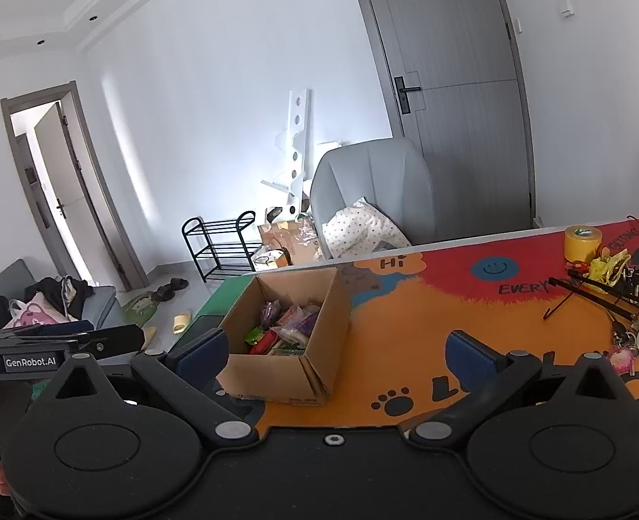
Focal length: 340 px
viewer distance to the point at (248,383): 0.44 m.
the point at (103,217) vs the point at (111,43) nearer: The point at (111,43).
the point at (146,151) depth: 2.50 m.
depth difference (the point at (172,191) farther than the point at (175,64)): 0.54 m.
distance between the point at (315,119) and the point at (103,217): 2.11 m.
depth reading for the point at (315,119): 2.06 m.
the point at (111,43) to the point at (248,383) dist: 3.09 m.
